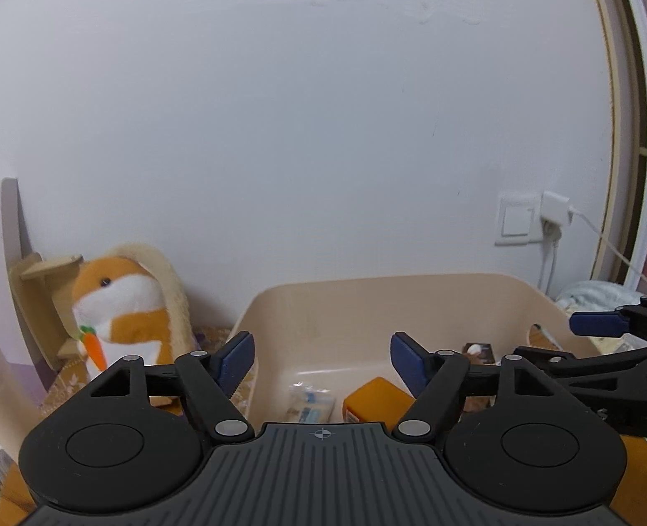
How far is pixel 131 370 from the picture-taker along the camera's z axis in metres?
0.079

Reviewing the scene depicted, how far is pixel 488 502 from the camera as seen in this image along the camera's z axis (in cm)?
3.6

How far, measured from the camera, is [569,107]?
1.281 feet

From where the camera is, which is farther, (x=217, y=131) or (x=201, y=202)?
(x=201, y=202)

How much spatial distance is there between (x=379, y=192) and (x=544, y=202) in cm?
32.1

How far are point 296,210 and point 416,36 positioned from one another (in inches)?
11.69

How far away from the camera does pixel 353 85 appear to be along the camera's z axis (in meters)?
0.344

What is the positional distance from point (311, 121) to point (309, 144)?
0.095ft

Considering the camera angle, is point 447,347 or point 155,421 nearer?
point 155,421

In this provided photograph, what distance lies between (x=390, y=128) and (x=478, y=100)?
15.6 cm

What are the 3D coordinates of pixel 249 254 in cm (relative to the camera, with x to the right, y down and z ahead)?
(-10.0, -1.2, 40.9)

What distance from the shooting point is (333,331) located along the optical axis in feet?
1.081

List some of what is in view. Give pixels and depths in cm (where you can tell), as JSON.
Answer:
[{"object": "carrot", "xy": [95, 350], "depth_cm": 23.0}, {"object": "beige plastic bin", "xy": [391, 299], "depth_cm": 31.9}, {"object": "wooden stand", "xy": [37, 282]}, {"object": "black box", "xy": [478, 351]}, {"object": "orange box", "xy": [374, 401], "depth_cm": 25.7}, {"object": "clear packet", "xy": [309, 403]}]

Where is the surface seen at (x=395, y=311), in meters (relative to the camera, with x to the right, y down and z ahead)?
(0.077, 0.051, 0.324)

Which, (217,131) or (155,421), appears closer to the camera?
(155,421)

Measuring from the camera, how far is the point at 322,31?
0.308m

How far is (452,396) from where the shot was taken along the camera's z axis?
72 millimetres

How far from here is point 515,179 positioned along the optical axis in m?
0.430
